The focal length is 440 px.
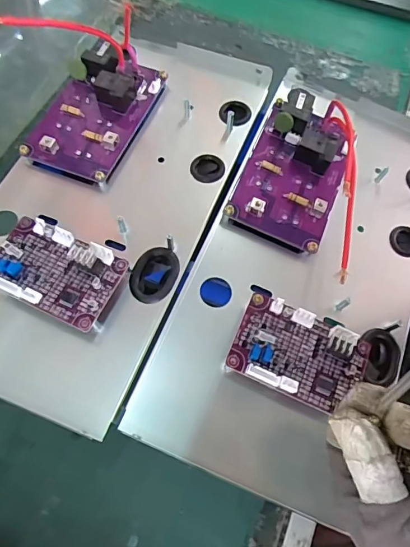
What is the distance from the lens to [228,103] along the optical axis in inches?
16.27

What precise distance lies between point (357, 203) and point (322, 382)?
17.3cm

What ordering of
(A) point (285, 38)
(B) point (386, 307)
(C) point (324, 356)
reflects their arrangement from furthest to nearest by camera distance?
(A) point (285, 38) → (B) point (386, 307) → (C) point (324, 356)

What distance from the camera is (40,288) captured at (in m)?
0.311

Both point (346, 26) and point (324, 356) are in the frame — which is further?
point (346, 26)

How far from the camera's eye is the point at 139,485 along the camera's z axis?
0.370m

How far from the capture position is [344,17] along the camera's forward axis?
25.06 inches

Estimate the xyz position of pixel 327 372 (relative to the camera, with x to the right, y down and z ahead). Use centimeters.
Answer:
(8.5, 6.9, 30.3)

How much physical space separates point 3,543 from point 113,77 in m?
0.402

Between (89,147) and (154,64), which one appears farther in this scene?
(154,64)

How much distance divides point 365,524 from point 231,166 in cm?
28.5

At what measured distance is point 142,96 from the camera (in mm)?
412

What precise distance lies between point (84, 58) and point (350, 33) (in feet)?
1.355

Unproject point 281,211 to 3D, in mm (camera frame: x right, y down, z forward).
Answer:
(63, -51, 362)

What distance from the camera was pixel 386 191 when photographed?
1.314ft

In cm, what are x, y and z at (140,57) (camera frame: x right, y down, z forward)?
(-6.6, -22.3, 45.3)

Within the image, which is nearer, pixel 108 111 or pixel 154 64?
pixel 108 111

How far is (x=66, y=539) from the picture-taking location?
13.88 inches

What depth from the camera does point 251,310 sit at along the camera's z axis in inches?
12.37

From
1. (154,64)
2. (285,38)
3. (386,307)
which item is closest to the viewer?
(386,307)

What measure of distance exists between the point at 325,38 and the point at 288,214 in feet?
1.312

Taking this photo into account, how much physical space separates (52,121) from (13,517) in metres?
0.339

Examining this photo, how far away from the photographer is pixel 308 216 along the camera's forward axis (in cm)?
36.4
